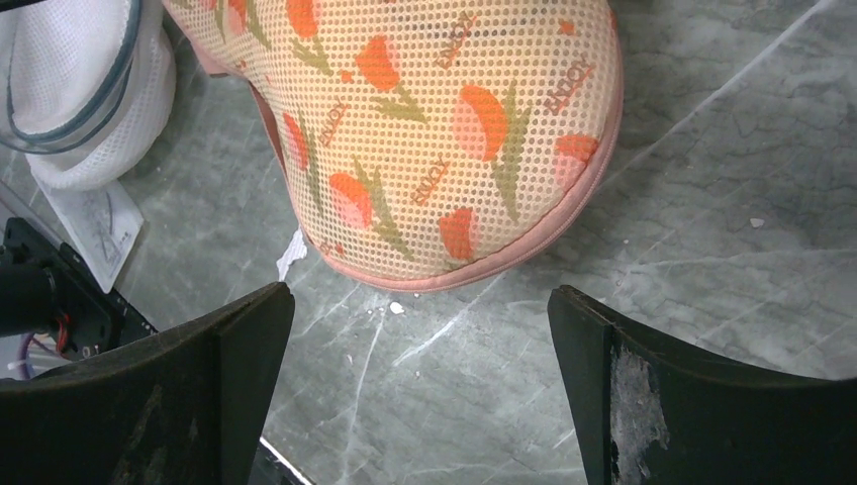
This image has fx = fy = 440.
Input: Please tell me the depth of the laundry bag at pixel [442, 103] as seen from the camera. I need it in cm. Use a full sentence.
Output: The laundry bag at pixel [442, 103] sits 17.6 cm from the camera.
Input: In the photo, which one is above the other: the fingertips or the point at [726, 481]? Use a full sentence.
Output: The fingertips appear above the point at [726, 481] in the photo.
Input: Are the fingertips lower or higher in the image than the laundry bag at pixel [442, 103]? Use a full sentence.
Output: In the image, the fingertips appear lower than the laundry bag at pixel [442, 103].
